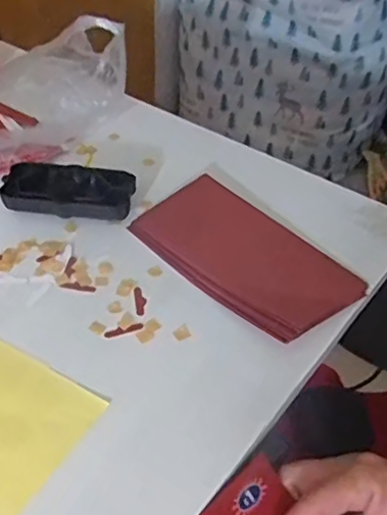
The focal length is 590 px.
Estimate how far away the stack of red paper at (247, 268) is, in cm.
48.1
